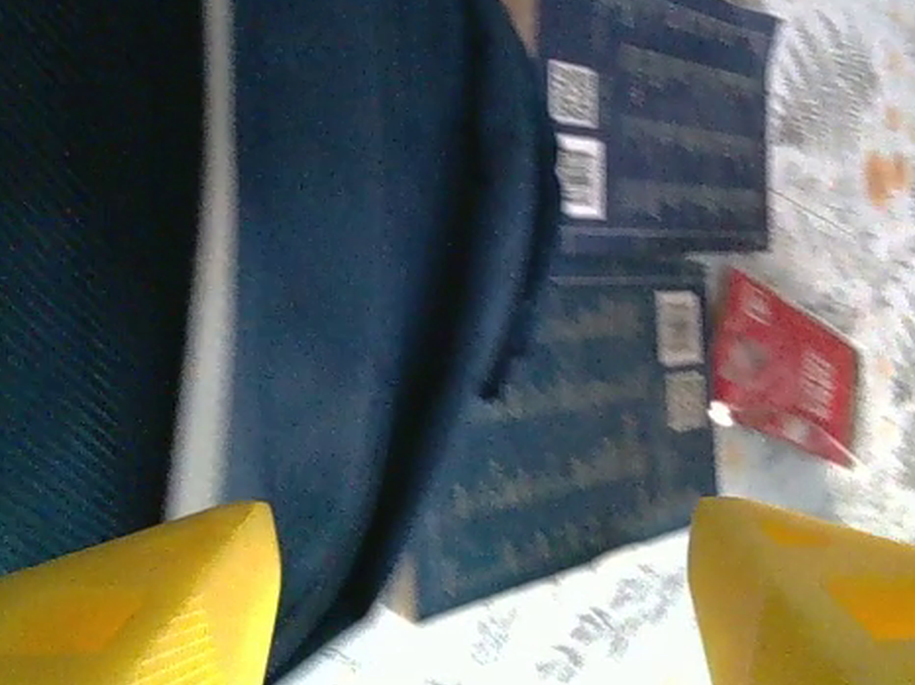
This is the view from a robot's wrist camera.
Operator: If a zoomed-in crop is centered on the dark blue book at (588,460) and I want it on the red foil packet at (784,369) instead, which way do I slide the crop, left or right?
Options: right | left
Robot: right
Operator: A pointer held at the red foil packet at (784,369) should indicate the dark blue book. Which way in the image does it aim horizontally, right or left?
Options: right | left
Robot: left
